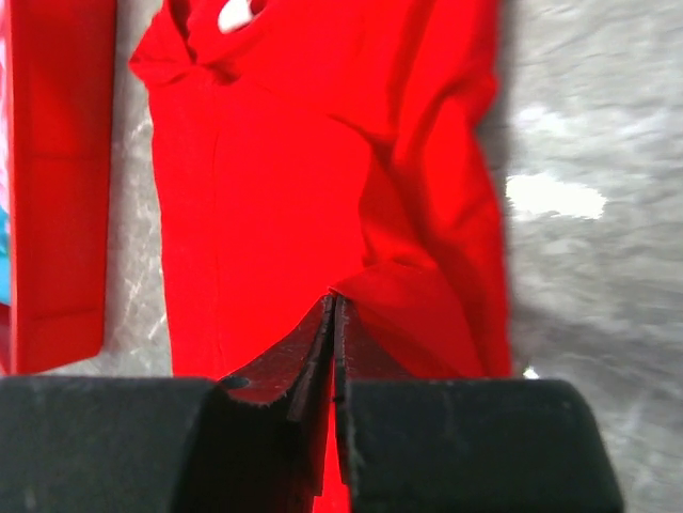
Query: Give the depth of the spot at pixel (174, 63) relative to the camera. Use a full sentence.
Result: The spot at pixel (174, 63) is at a depth of 11.0 in.
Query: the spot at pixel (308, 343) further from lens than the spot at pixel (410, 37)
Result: No.
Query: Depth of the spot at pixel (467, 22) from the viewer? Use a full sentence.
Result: The distance between the lens and the spot at pixel (467, 22) is 5.8 in.
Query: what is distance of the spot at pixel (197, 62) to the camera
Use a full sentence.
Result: The spot at pixel (197, 62) appears at a camera distance of 10.7 in.
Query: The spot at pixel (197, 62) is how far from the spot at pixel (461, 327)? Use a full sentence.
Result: The distance of the spot at pixel (461, 327) from the spot at pixel (197, 62) is about 9.3 in.
